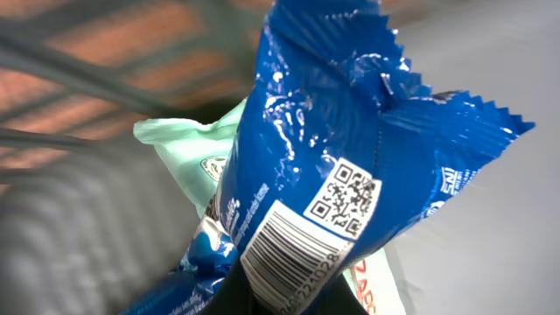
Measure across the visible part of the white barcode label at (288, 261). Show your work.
Actual size ≈ 1.8 cm
Edge pixels: (252, 239), (324, 284)
Size in pixels = √((324 − 252)² + (284 − 239)²) = 85 px
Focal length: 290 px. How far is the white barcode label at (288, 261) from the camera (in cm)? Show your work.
Distance = focal length × actual size ÷ size in pixels = 290 × 1.8 ÷ 85 = 6.1 cm
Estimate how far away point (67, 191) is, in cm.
13.6
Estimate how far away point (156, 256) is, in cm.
14.4
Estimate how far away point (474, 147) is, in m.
0.061
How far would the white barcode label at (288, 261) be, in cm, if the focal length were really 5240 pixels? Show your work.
Distance = focal length × actual size ÷ size in pixels = 5240 × 1.8 ÷ 85 = 111.0 cm
